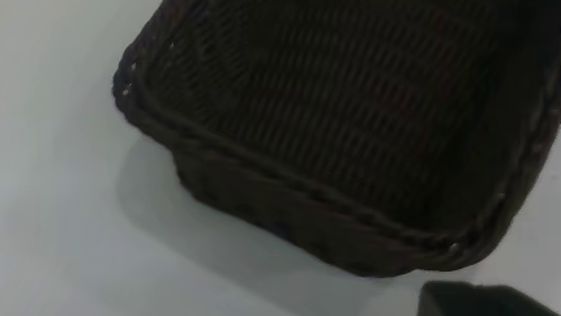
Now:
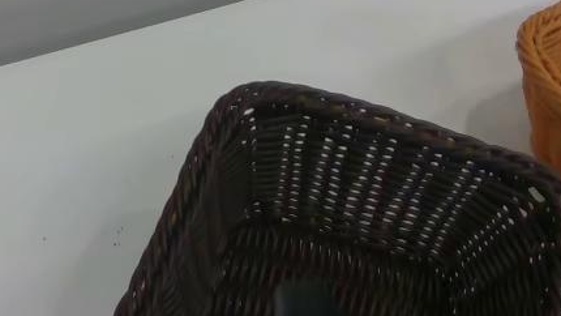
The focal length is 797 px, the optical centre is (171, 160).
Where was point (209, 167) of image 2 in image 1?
out of view
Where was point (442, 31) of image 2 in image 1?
out of view
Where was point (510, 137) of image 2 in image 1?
out of view
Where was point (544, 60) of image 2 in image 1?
out of view
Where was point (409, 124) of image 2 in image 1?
out of view
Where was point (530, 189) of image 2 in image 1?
out of view
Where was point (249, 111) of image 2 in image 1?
out of view
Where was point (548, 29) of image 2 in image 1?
out of view
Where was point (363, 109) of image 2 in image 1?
out of view
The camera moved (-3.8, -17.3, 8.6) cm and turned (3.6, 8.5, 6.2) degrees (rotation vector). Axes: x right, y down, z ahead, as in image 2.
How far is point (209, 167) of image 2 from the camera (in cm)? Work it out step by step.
Match in image 1: out of view, so can't triangulate
Depth ~ 46.8 cm
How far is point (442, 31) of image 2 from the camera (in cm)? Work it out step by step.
Match in image 1: out of view, so can't triangulate
Depth ~ 66.1 cm
